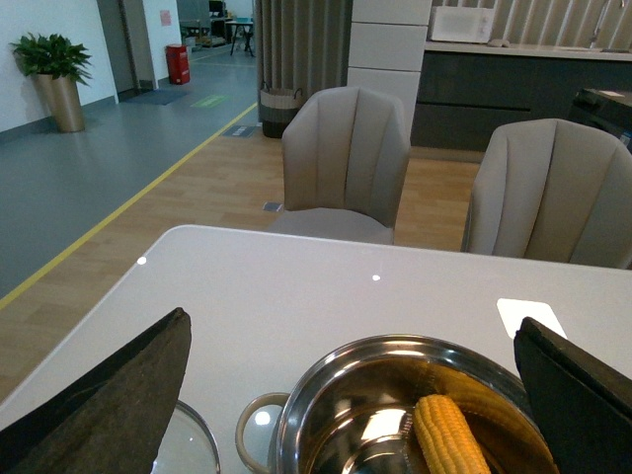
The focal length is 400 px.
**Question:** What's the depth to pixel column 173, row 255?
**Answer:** 30.5 inches.

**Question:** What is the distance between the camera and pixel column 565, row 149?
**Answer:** 40.2 inches.

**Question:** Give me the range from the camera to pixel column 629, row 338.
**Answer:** 23.4 inches.

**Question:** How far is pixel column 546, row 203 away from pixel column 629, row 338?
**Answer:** 22.3 inches.

